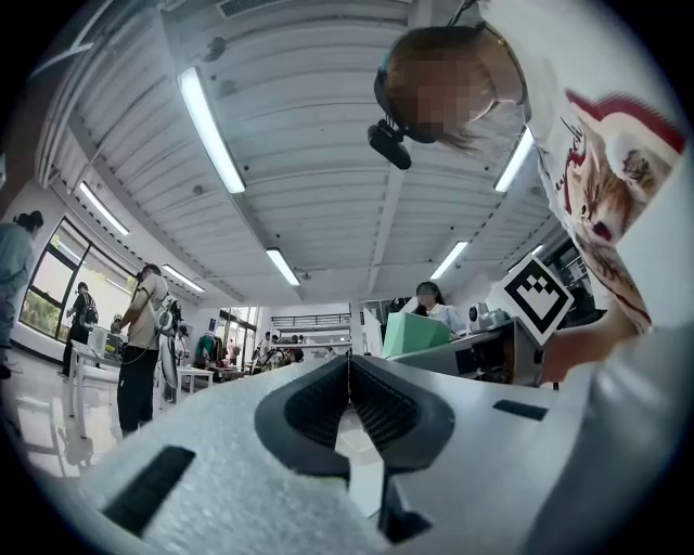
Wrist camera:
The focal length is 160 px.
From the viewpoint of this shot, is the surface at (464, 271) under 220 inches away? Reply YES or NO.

YES.

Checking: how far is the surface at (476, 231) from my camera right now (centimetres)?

~275.8 centimetres.

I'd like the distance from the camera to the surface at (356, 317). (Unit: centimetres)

~423.6 centimetres.

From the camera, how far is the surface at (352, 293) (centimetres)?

~462.6 centimetres.

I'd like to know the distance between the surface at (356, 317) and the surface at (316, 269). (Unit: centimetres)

~170.3 centimetres.

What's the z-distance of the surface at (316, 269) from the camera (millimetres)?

~3466 millimetres.

